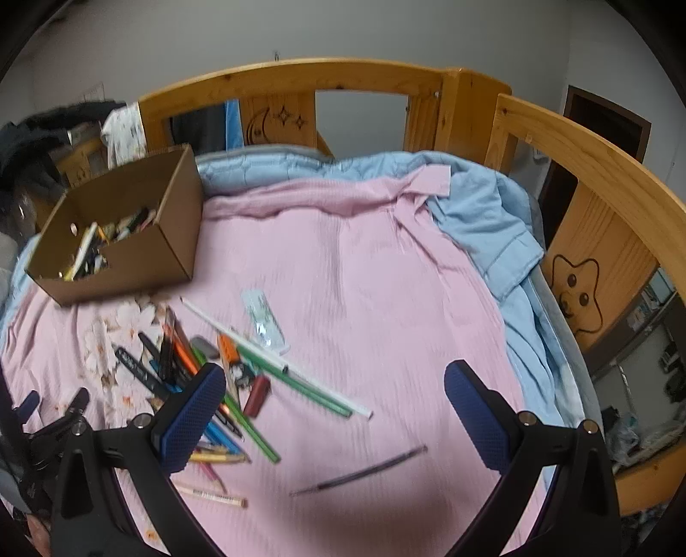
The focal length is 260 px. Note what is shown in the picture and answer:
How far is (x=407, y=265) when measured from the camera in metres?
0.304

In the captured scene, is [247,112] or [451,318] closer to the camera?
[451,318]

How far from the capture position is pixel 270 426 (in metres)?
0.191

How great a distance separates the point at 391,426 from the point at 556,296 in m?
0.223

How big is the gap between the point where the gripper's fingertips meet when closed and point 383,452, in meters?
0.107

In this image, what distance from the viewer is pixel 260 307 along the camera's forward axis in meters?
0.267

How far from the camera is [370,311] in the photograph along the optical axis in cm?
26.7

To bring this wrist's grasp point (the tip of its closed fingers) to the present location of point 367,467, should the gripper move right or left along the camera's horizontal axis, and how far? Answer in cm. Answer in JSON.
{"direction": "right", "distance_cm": 2.3}

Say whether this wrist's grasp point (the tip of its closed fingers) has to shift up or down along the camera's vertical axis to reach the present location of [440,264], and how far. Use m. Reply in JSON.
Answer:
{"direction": "up", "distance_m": 0.064}

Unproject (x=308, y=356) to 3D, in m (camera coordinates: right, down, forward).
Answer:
(-0.024, 0.063, 0.232)

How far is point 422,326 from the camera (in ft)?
0.824

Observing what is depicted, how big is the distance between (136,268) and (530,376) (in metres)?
0.442

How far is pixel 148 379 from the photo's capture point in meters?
0.200

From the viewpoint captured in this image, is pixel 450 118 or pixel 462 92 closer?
pixel 462 92

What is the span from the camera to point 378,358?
23.1cm

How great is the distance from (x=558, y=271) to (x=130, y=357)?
0.470 meters

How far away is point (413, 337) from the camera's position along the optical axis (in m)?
0.243

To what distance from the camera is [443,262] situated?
297 millimetres

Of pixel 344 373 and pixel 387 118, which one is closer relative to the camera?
pixel 344 373

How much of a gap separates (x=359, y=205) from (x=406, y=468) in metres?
0.329

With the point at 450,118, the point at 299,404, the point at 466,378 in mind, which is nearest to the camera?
the point at 466,378

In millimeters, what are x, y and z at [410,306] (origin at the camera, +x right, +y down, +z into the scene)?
(78, 21, 266)

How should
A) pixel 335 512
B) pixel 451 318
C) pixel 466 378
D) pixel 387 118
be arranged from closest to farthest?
pixel 466 378, pixel 335 512, pixel 451 318, pixel 387 118

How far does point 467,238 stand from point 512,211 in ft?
0.280

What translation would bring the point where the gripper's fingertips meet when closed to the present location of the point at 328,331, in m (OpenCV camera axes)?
(-0.009, 0.007, 0.122)

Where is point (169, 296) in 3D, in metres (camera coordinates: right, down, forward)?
(-0.207, 0.012, 0.282)

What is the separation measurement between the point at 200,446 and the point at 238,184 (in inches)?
13.67
